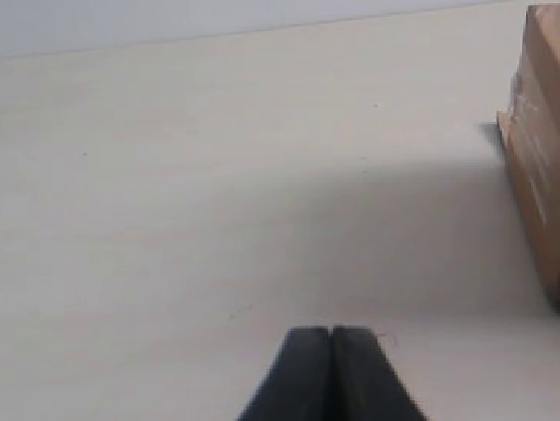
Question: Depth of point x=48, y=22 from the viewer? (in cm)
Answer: About 66.8 cm.

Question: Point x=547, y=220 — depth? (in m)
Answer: I'd say 0.360 m.

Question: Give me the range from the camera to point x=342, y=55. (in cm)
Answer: The camera is 62.1 cm from point x=342, y=55.

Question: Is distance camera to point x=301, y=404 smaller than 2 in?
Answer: no

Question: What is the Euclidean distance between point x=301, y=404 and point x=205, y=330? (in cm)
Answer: Around 29.8 cm.

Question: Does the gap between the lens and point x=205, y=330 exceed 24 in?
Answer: no

